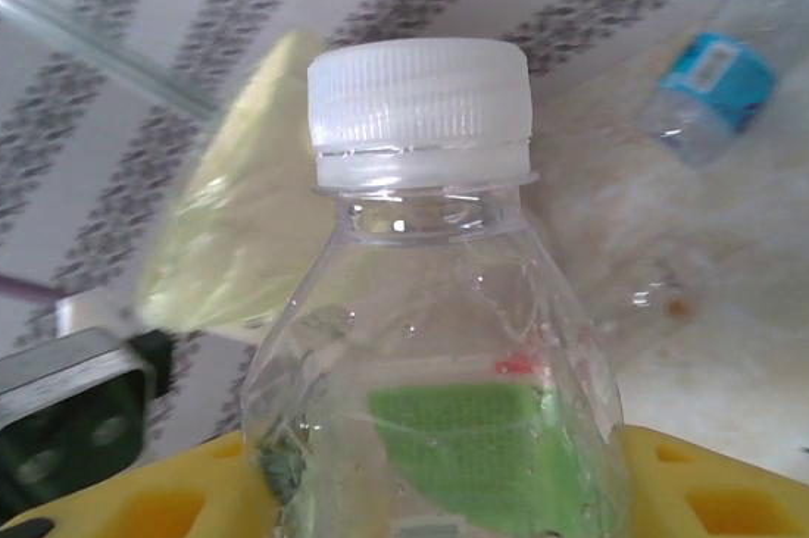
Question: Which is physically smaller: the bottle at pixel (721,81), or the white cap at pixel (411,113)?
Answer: the white cap

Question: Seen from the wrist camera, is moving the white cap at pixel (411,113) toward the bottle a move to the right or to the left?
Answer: right

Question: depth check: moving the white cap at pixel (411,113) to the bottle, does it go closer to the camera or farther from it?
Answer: farther

